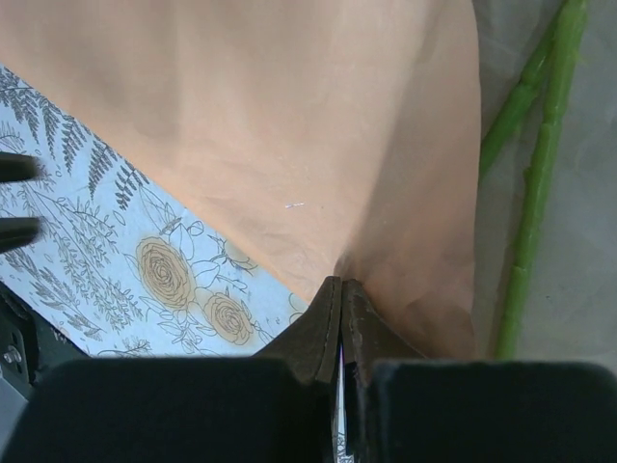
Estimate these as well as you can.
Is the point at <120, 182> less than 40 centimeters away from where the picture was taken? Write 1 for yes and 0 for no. 1
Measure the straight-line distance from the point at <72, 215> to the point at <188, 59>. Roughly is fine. Just about 13 centimeters.
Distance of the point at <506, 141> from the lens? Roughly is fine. Its depth is about 10 centimeters.
